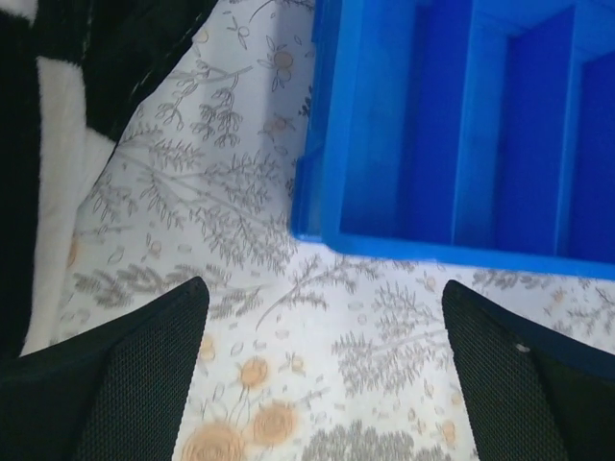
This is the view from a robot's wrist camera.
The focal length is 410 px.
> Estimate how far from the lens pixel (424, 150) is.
28.9 cm
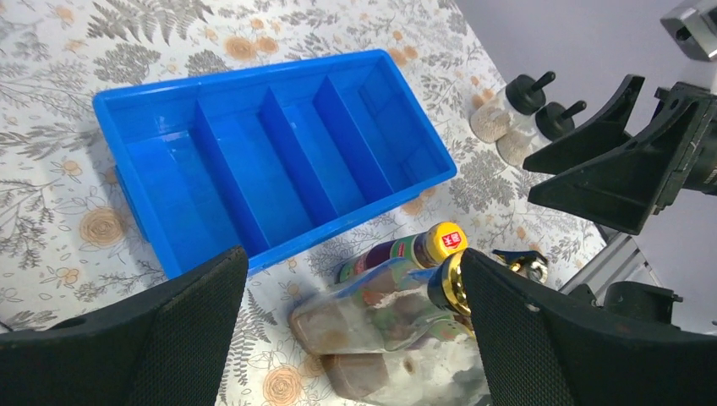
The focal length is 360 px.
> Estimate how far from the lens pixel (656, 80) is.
60.1 cm
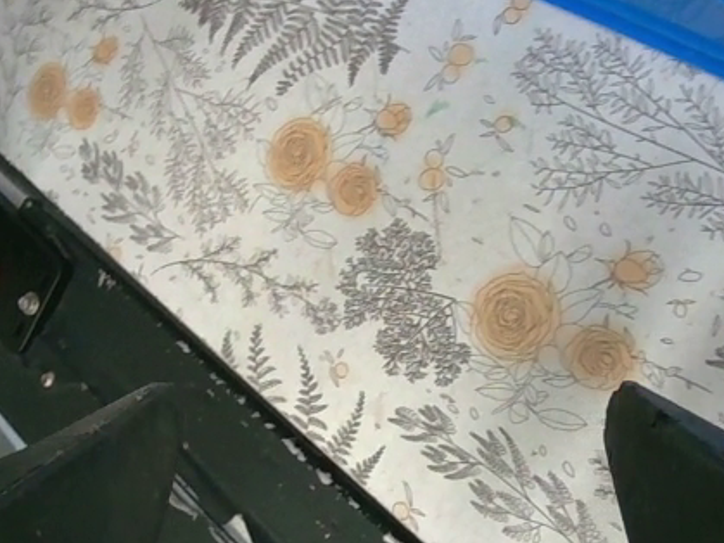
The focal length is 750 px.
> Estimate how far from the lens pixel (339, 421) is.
36.3 cm
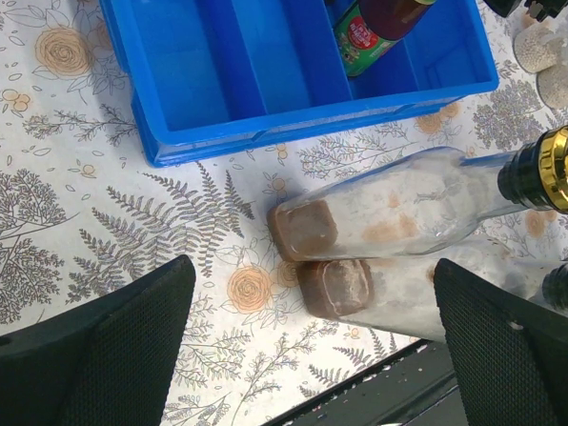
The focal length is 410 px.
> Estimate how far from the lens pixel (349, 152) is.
42.2 cm
